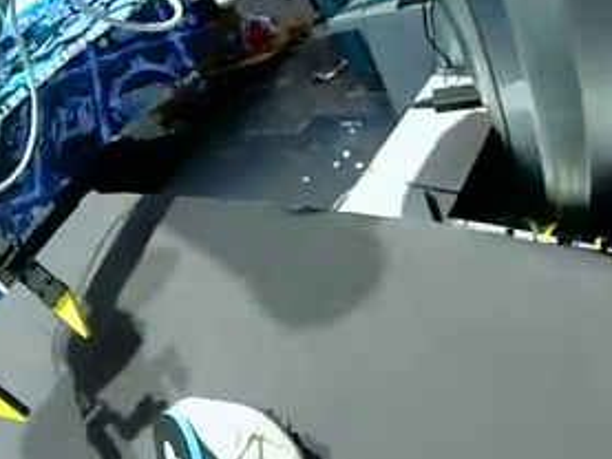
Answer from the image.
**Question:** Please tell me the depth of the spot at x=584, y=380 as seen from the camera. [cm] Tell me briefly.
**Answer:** It's roughly 26.5 centimetres from the lens.

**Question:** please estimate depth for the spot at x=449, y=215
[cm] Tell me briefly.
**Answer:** Maybe 75.4 centimetres.

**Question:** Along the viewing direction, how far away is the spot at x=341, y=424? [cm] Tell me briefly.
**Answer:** The depth is 32.3 centimetres.

